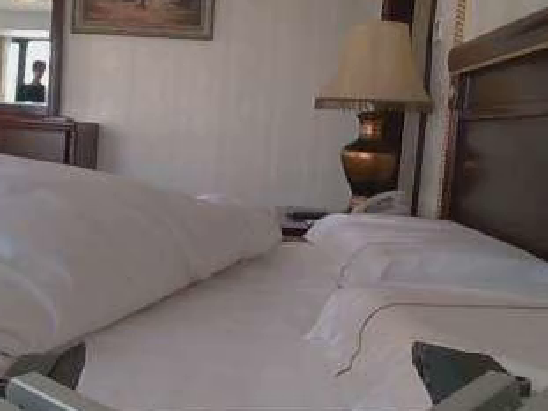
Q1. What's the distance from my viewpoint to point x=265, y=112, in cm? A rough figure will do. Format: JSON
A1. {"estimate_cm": 383}

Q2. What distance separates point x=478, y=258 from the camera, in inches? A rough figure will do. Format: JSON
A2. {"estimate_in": 52}

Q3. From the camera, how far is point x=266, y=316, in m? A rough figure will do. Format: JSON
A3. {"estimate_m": 1.18}

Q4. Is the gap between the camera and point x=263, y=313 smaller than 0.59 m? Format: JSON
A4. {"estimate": false}

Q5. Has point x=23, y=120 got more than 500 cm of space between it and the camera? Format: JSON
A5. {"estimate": false}

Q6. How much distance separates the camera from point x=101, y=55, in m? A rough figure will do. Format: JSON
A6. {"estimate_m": 3.78}

